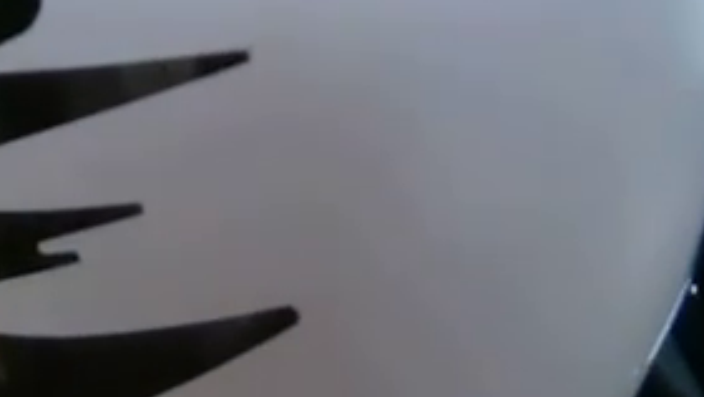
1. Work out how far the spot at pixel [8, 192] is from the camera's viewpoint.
approx. 5.7 centimeters
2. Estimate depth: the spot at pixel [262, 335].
approx. 6.0 centimeters
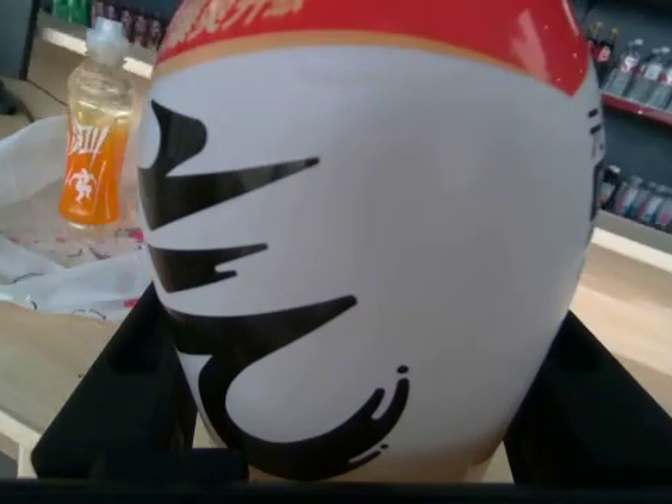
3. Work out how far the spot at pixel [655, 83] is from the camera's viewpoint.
approx. 164.9 centimeters
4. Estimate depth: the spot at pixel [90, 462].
approx. 6.3 centimeters
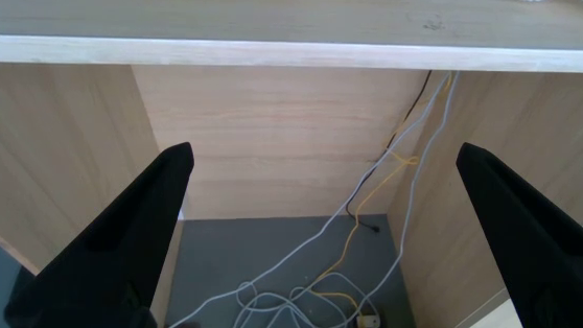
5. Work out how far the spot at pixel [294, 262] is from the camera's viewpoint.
approx. 110.0 centimeters
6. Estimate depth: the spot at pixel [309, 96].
approx. 83.9 centimeters
